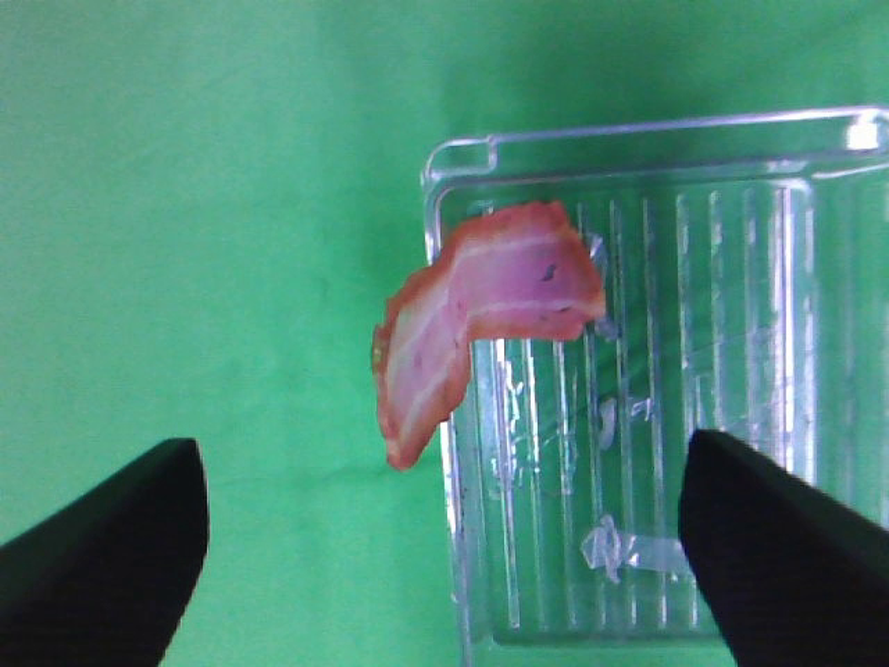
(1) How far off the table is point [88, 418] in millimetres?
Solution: 0 millimeters
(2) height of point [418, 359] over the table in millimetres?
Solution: 78 millimeters
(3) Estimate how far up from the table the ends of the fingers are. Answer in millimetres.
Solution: 130 millimeters
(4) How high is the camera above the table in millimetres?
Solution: 244 millimeters
